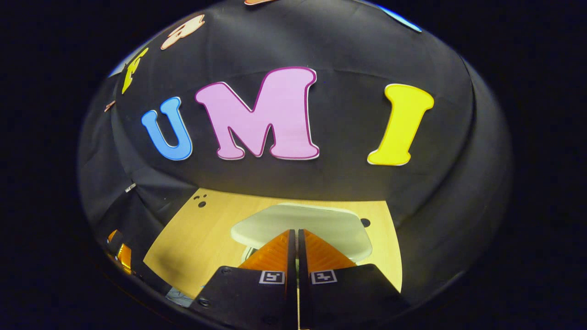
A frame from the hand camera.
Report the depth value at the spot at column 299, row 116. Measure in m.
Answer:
0.36
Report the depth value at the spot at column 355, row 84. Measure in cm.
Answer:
27
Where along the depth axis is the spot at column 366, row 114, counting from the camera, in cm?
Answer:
32
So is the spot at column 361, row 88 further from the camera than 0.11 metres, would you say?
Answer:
Yes
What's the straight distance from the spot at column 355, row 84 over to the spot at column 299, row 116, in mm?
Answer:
174
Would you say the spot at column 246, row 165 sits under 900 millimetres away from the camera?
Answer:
Yes
